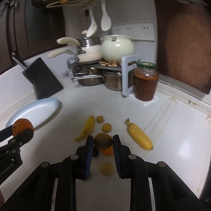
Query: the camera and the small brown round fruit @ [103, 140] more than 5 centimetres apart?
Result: yep
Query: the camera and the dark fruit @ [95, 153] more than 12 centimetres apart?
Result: yep
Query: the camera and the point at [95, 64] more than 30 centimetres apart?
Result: yep
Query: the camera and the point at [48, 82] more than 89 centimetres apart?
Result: nope
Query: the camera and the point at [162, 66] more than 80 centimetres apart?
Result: nope
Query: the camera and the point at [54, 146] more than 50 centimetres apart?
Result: nope
